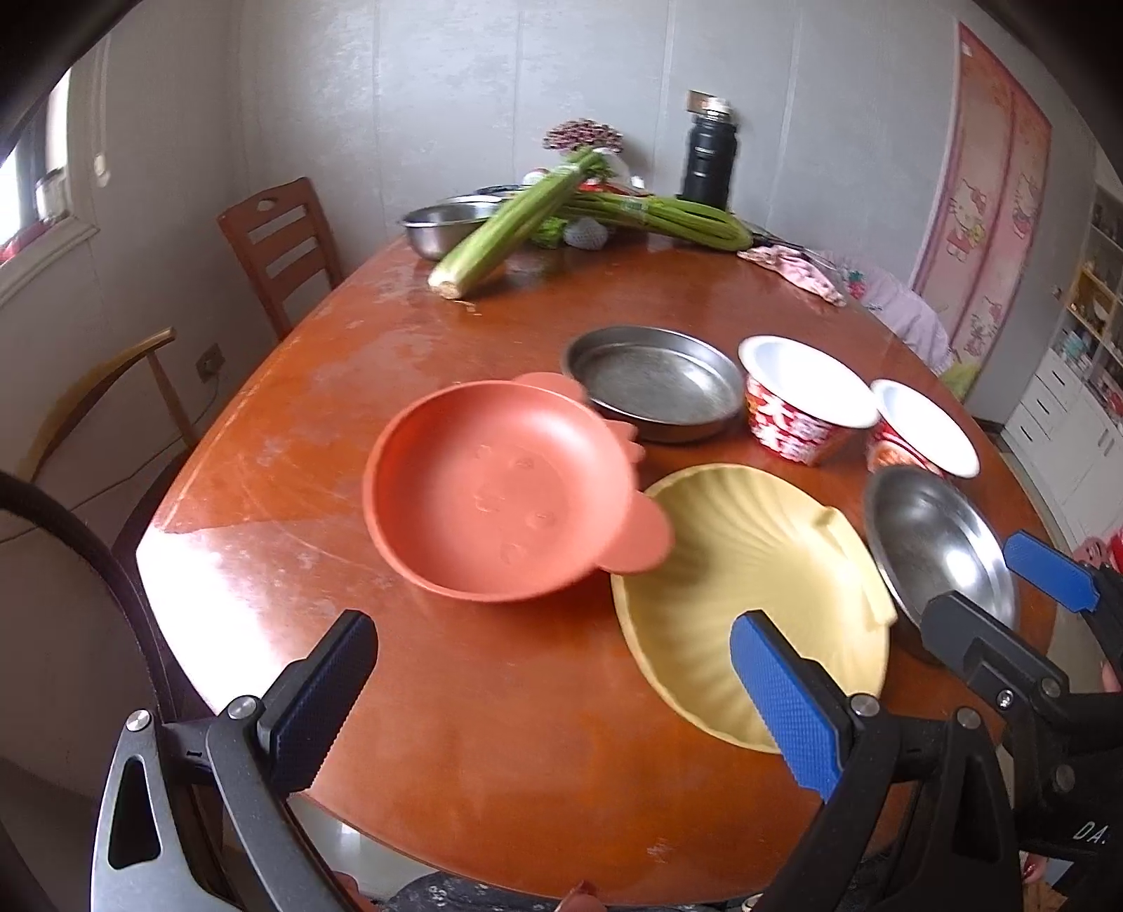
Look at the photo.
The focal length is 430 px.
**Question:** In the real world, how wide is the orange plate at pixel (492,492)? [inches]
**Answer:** 6 in

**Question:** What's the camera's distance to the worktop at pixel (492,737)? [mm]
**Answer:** 153 mm

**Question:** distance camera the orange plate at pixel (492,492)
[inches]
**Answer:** 9 in

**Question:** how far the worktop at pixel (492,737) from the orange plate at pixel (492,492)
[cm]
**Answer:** 13 cm

